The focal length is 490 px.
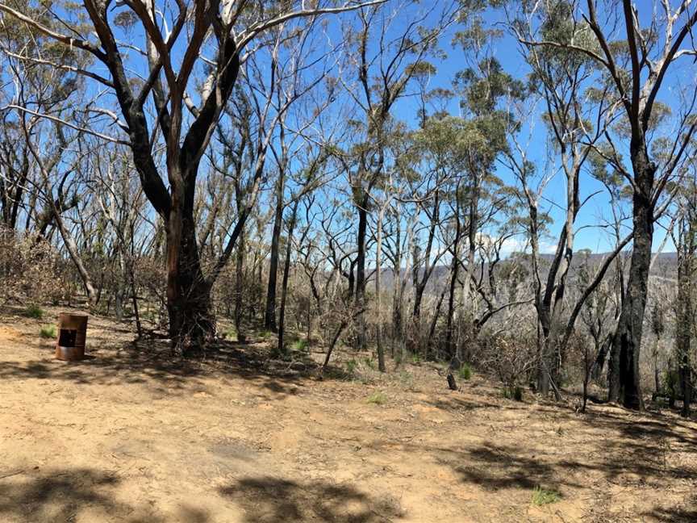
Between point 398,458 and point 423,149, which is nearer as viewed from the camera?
point 398,458

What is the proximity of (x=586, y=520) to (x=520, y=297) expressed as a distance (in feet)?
64.6

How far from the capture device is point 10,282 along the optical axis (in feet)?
32.1

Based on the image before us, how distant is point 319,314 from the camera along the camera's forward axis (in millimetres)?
11945

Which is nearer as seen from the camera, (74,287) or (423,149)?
(423,149)

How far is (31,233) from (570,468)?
12.1 meters

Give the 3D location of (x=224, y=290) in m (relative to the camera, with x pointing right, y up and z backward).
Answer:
(-2.49, -0.58, -9.77)

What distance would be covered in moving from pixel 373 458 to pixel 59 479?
2.64m

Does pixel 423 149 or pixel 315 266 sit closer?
pixel 423 149

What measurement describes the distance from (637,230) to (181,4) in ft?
27.1

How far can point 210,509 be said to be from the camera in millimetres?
3193

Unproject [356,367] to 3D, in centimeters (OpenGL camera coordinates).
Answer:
(18, -232, -1062)

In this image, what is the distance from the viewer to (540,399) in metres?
9.42

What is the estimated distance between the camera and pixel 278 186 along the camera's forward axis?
14391 millimetres

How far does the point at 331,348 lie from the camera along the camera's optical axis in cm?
862

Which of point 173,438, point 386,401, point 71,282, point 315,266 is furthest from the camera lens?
point 315,266

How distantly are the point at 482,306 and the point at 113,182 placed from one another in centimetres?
1662

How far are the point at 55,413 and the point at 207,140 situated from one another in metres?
5.24

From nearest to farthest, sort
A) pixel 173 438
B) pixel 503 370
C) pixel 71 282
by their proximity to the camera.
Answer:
1. pixel 173 438
2. pixel 503 370
3. pixel 71 282

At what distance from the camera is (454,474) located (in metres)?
4.38

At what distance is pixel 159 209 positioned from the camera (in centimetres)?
823

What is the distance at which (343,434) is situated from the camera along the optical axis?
5453mm

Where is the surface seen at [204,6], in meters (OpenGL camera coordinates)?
(-1.85, 3.28, -6.26)
